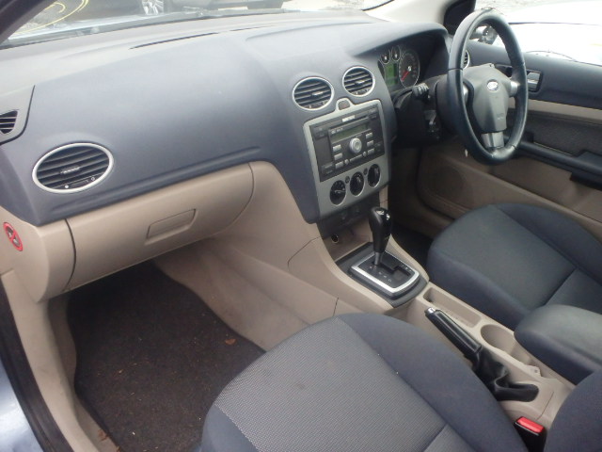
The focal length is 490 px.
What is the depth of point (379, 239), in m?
1.095
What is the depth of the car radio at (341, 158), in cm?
109.7
